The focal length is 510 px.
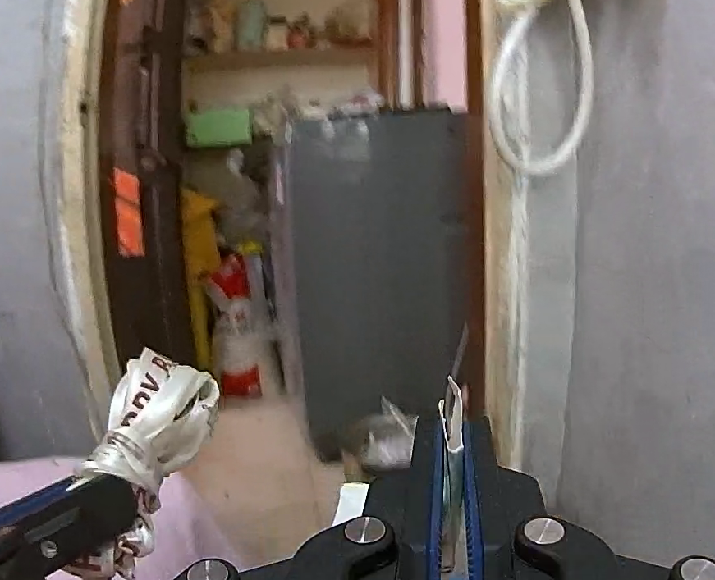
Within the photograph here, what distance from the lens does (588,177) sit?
762mm

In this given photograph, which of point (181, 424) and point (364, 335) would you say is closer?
point (181, 424)

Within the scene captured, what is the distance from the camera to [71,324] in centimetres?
73.3

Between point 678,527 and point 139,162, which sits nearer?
point 678,527

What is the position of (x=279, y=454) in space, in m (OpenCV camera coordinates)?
(-0.223, 0.445, 1.321)

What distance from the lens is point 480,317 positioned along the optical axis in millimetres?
909

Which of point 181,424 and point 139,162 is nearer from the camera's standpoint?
point 181,424

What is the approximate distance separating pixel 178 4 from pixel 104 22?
851 mm

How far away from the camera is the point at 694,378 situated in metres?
0.54

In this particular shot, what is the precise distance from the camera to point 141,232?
4.772 ft

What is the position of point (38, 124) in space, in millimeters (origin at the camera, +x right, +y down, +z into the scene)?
(-523, -260, 661)

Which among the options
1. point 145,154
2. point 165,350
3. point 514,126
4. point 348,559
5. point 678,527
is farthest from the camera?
point 165,350

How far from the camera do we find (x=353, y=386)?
122.3cm

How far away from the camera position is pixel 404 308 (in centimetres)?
120.8

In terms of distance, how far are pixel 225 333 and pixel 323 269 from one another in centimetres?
65.5

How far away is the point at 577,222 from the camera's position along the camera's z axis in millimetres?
806

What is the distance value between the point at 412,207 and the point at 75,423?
0.85 metres

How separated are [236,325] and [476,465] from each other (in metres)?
1.63

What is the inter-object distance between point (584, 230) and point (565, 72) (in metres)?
0.28

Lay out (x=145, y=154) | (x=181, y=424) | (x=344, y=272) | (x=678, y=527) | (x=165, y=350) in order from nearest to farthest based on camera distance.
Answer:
(x=181, y=424) < (x=678, y=527) < (x=344, y=272) < (x=145, y=154) < (x=165, y=350)

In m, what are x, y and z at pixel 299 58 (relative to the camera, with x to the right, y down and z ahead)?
(-0.265, -0.937, 1.907)

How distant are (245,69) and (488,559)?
2.11 metres

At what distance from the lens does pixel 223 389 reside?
1.68m
